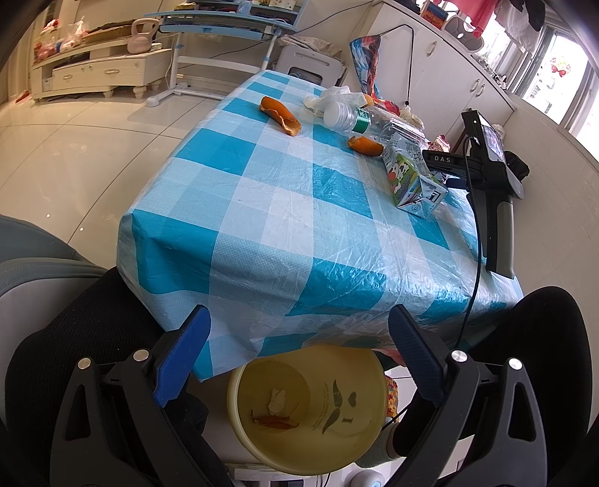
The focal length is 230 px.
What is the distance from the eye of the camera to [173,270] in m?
0.12

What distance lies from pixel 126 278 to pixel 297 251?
123 millimetres

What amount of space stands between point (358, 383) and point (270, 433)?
0.21 metres

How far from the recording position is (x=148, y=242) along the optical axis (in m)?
0.11

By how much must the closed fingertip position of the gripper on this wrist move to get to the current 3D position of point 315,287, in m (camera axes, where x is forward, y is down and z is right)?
(-0.002, -0.010, 0.010)

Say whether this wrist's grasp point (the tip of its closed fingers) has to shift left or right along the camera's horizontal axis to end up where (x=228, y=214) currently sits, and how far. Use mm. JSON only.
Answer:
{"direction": "left", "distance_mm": 39}

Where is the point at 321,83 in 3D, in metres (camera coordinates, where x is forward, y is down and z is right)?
(1.042, -0.872, 0.125)

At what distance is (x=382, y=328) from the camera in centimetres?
17.4

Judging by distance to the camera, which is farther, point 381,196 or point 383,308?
point 381,196

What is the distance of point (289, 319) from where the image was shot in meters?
0.15

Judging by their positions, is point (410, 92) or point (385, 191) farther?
point (410, 92)

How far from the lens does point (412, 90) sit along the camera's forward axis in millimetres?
978

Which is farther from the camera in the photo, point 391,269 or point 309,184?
point 309,184

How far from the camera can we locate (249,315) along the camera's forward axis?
5.83 inches

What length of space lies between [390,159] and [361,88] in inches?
42.54

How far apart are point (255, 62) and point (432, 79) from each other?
1.04 m

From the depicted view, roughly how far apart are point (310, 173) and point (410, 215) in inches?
4.30

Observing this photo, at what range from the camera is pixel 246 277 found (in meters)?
0.12

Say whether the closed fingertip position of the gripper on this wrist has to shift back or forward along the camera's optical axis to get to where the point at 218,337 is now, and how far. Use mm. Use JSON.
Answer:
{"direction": "forward", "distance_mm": 37}

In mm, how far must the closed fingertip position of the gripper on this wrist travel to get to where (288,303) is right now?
8

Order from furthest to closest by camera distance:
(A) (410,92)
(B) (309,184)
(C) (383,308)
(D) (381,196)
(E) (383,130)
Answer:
(A) (410,92)
(E) (383,130)
(D) (381,196)
(B) (309,184)
(C) (383,308)

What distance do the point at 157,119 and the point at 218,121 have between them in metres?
1.03

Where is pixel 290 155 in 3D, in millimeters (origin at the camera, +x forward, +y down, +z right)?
(193, -77, -7)

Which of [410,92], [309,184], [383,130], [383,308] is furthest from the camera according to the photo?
[410,92]

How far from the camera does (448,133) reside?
1.14 meters

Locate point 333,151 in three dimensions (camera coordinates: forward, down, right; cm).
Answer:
(23.1, -9.8, 3.8)

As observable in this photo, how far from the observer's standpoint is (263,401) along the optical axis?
1.256 feet
